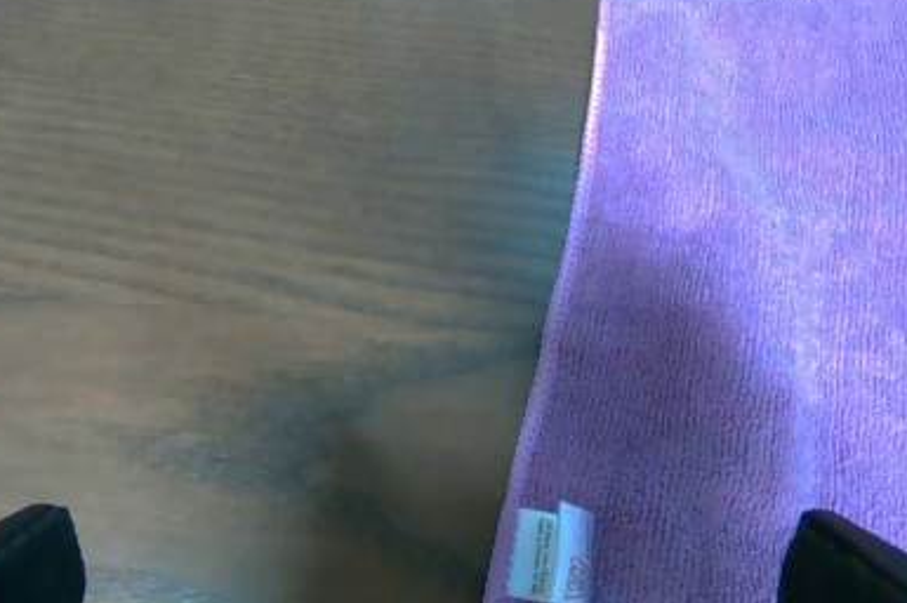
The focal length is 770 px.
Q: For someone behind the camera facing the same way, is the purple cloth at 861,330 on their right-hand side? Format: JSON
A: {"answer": "yes"}
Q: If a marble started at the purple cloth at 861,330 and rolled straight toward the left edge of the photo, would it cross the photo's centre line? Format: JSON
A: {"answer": "yes"}
